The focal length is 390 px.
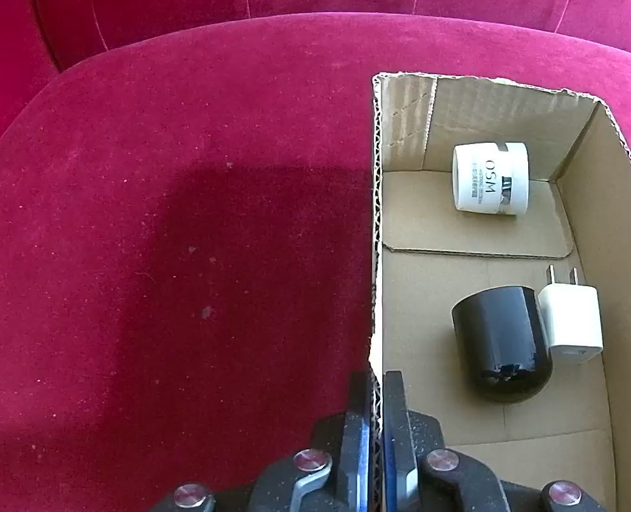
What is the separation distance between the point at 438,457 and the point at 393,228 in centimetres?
15.1

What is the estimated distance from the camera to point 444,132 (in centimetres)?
20.9

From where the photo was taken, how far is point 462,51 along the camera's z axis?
324 millimetres

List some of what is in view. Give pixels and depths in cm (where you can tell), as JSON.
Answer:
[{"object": "seat cushion", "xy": [125, 257], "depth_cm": 22.9}, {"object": "black cup", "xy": [503, 344], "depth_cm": 14.3}, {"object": "white plug adapter", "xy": [571, 317], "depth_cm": 14.6}, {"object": "white jar", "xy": [491, 179], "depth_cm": 19.4}, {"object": "open cardboard box", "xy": [384, 238]}]

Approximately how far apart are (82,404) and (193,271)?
104mm

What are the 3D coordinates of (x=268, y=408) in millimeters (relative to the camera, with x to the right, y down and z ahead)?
(-24, 73, 176)

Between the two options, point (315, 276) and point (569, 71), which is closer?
point (315, 276)

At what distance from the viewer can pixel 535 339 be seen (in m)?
0.14

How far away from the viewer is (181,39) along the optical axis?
38.0 centimetres

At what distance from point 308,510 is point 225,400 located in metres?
0.12

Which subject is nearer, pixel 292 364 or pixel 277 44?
pixel 292 364

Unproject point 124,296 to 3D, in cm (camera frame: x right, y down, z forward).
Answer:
(-11.6, 2.3, 21.4)

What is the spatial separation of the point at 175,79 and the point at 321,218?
0.754ft

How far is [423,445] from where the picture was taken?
80mm

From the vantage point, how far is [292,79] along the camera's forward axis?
1.024 ft

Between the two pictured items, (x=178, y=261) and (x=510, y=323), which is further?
(x=178, y=261)

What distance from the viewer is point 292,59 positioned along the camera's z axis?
1.083 feet

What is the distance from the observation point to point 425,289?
0.19 metres
